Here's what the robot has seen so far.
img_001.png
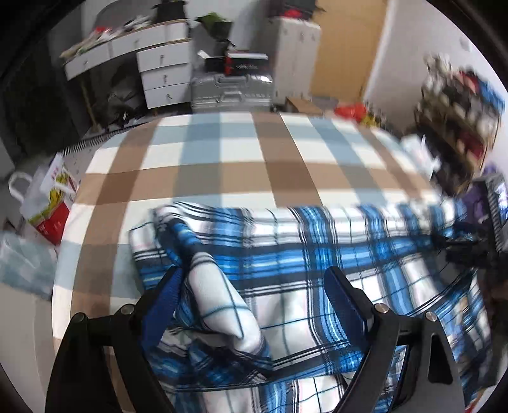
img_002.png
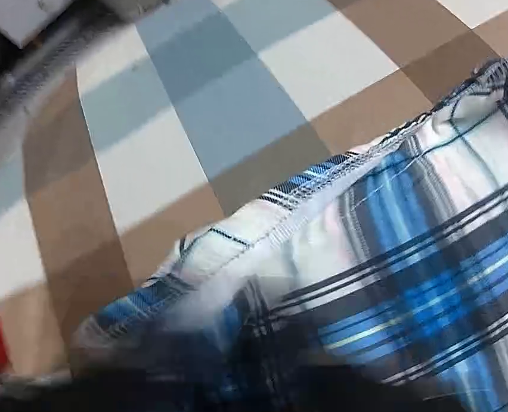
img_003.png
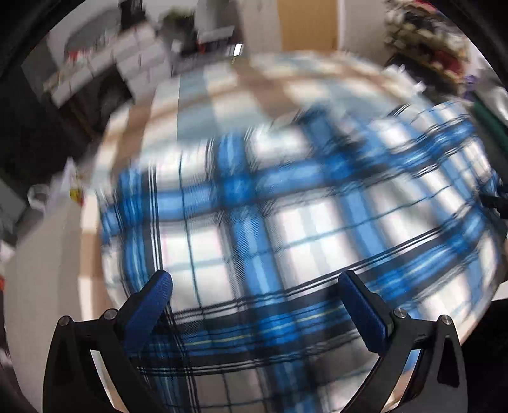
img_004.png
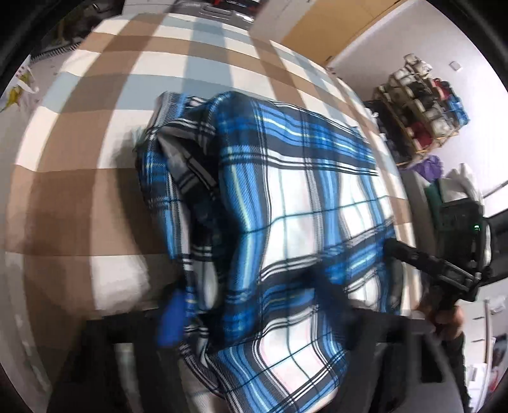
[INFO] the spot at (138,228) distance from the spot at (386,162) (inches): 18.9
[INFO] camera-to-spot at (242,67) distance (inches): 8.5
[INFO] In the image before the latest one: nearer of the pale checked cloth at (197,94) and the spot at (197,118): spot at (197,118)
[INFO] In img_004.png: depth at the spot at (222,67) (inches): 7.6
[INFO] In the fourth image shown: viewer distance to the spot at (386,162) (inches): 14.6
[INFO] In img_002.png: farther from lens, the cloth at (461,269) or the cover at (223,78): cover
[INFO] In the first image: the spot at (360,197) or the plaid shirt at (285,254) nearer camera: plaid shirt at (285,254)
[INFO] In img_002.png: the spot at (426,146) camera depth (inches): 4.9
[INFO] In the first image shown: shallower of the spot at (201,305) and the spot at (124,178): spot at (201,305)
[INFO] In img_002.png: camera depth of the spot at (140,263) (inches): 5.4
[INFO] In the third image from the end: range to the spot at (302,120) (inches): 5.6
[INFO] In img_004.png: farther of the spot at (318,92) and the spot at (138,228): spot at (318,92)
